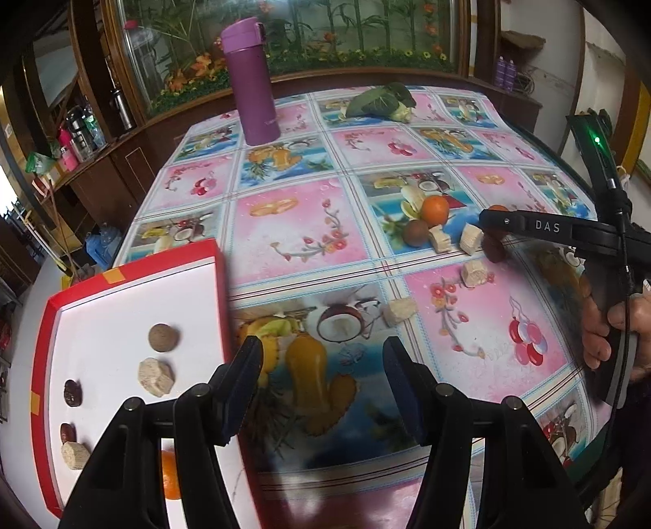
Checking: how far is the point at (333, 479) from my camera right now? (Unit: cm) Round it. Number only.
12
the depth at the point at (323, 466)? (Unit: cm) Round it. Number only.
12
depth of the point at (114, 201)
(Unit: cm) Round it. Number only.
105
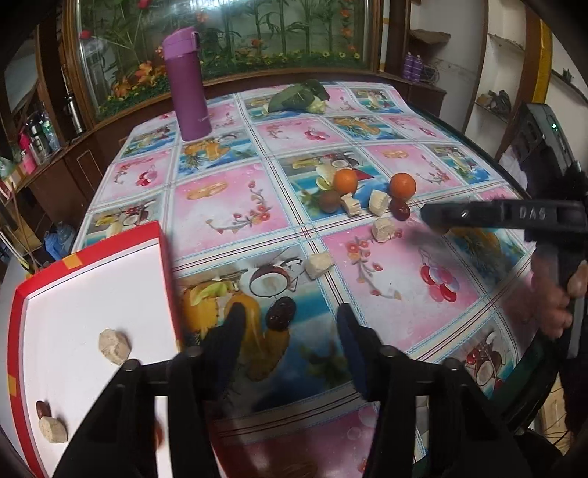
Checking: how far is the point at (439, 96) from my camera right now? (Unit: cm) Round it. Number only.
113
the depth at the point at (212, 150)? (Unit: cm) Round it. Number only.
33
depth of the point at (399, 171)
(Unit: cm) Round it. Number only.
29
